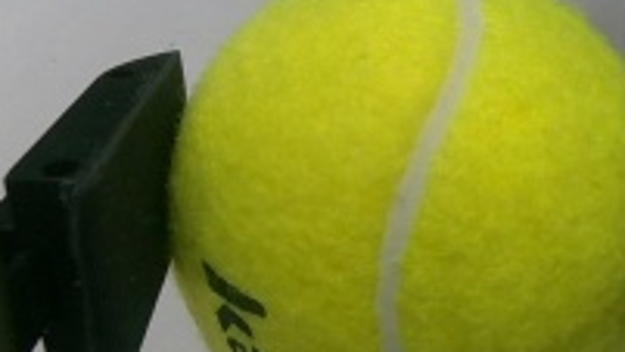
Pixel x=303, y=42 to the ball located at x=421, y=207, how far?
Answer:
1.0 in
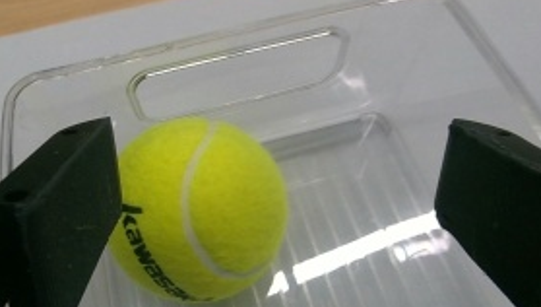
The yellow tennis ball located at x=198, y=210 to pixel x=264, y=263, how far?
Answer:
1.4 in
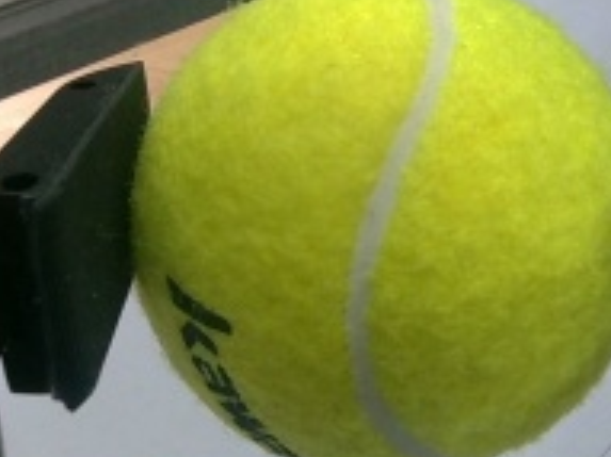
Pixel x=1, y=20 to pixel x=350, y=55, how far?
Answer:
74.4 in
